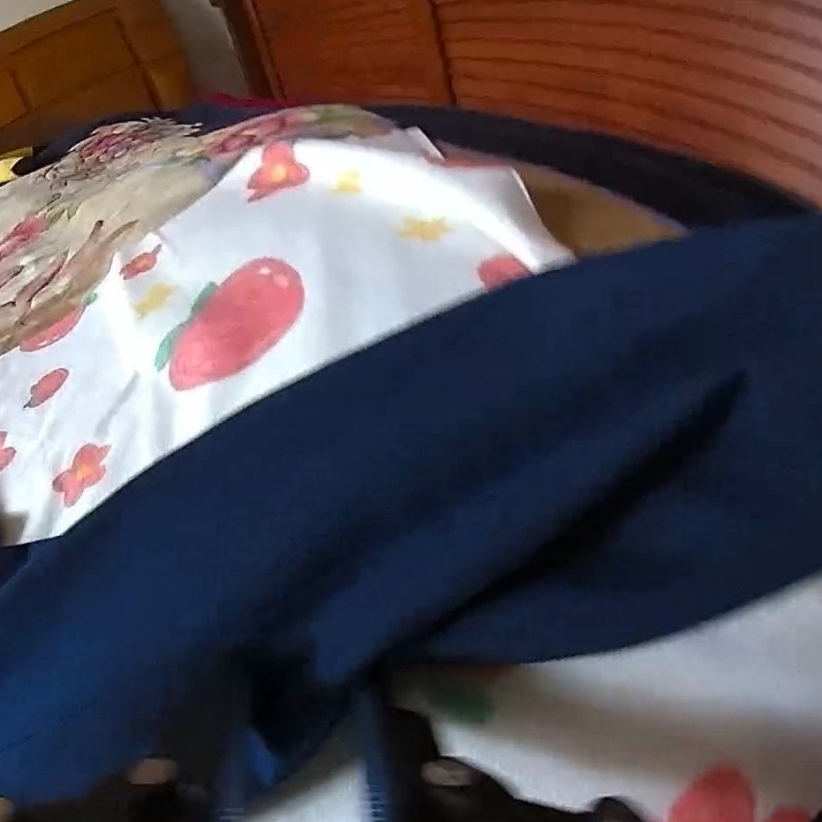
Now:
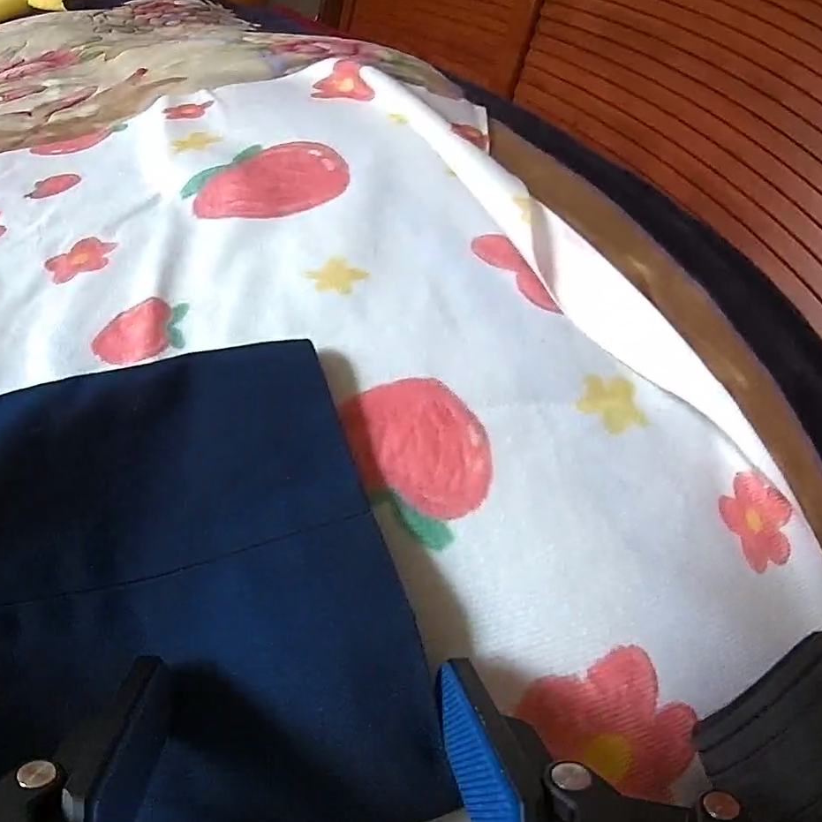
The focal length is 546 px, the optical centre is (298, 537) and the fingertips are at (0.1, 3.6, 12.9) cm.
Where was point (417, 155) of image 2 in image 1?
[362, 229]
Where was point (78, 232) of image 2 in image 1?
[75, 440]
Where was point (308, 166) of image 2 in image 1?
[263, 290]
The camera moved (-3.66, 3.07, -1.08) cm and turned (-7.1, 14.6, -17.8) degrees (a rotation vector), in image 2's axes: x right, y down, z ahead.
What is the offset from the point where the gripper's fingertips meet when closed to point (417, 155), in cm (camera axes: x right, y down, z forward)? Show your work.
Same point in image 1: (362, 229)
Lens distortion: too large to triangulate
Depth by eye ≈ 21.5 cm
Right of the camera ≈ 5.8 cm
Down from the camera ≈ -18.7 cm
Offset = (right, down, depth) − fingertips = (5.8, -18.7, 21.5) − (0.1, 3.6, 12.9) = (5.7, -22.3, 8.6) cm
Between the fingers? no
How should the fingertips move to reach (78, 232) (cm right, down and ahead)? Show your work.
Same point in image 1: (75, 440)
Lens distortion: too large to triangulate
Depth by eye ≈ 22.0 cm
Right of the camera ≈ -10.8 cm
Down from the camera ≈ -14.9 cm
Offset = (right, down, depth) − fingertips = (-10.8, -14.9, 22.0) − (0.1, 3.6, 12.9) = (-10.9, -18.5, 9.1) cm
Between the fingers? no
